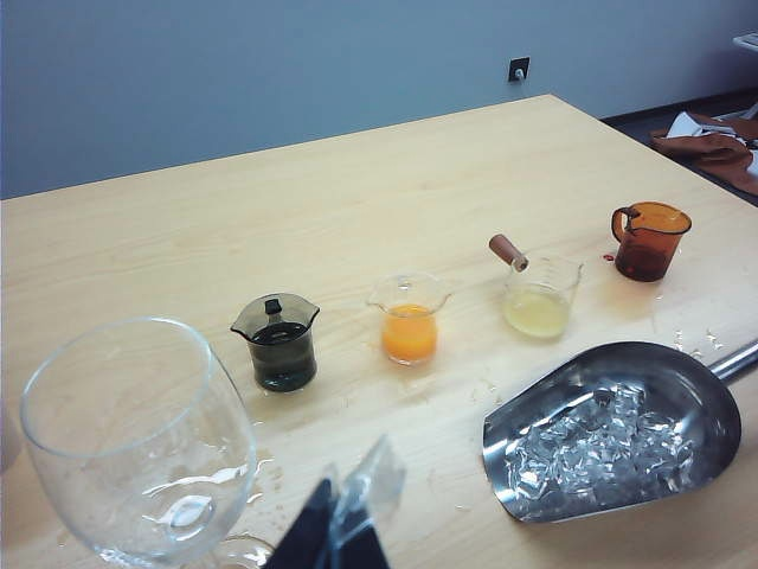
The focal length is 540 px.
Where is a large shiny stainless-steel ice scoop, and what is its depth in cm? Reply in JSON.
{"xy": [633, 423], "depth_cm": 36.7}
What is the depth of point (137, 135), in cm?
160.5
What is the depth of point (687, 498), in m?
0.37
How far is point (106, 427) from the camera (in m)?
0.21
